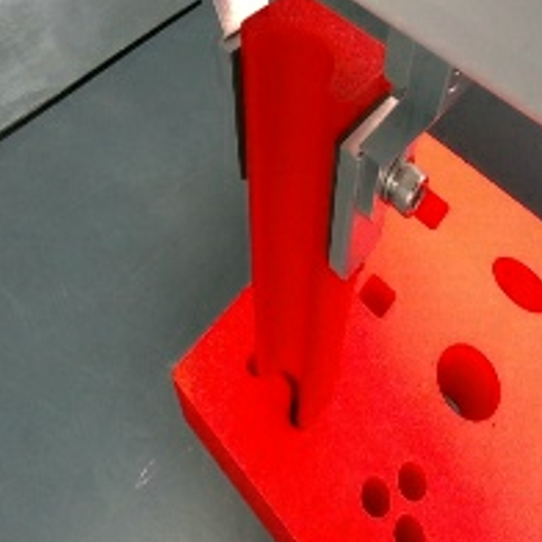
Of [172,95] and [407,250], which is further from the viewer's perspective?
[172,95]

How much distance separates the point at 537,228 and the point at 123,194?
31.3cm

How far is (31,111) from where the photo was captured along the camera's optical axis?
0.392 meters

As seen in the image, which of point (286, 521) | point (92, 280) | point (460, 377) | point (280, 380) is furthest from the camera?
point (92, 280)

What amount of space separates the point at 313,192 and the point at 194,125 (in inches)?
11.10

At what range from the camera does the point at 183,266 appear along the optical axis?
32.8 centimetres

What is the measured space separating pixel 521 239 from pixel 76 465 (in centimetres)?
30.5

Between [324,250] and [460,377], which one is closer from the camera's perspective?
[324,250]

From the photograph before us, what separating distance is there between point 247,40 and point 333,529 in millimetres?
166

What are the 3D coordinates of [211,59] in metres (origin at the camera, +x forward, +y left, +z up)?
(0.442, 0.060, 0.161)

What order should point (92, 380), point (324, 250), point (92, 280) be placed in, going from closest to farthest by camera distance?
point (324, 250), point (92, 380), point (92, 280)

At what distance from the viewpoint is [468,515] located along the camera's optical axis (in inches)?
8.10

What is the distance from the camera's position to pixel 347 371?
0.238 meters

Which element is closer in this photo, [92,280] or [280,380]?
[280,380]

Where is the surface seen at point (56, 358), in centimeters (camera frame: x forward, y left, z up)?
(29.4, 14.5, -4.4)

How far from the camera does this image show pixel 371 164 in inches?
4.55

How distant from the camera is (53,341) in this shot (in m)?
0.299

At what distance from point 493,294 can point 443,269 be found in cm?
3.2

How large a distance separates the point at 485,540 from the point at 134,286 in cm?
25.2

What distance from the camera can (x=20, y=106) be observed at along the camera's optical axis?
0.387 metres

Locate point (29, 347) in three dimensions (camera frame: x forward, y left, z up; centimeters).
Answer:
(29.7, 16.6, -3.9)

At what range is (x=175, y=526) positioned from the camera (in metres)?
0.248

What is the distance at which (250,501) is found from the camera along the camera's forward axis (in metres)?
0.244
